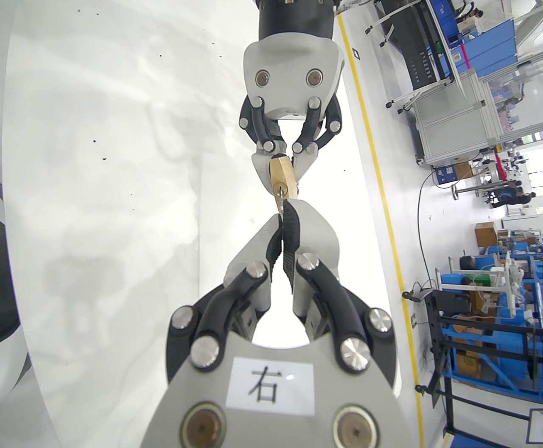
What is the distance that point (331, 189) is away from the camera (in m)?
0.406

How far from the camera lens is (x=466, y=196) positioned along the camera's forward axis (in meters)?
4.086

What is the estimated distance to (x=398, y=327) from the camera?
5.833 ft

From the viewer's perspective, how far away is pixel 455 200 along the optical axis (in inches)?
139.37

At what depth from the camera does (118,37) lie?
230mm

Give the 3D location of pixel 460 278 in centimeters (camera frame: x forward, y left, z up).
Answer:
(242.6, -237.6, -83.3)

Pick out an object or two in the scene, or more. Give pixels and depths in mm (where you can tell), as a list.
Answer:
- key (279, 205)
- keyhole (279, 186)
- table (106, 126): 217 mm

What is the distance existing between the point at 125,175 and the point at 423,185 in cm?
329.5

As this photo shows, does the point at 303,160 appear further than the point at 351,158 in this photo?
No

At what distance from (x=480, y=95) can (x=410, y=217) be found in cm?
164.2

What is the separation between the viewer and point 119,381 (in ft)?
0.619

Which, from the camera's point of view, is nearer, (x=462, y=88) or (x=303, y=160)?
(x=303, y=160)

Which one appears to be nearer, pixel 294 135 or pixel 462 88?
pixel 294 135

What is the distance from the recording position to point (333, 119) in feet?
0.574

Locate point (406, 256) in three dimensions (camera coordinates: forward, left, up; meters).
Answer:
(2.082, -1.397, -0.451)

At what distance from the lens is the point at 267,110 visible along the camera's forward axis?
17.1 centimetres

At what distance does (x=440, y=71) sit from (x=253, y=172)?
2993 mm

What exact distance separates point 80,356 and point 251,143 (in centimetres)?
33.2
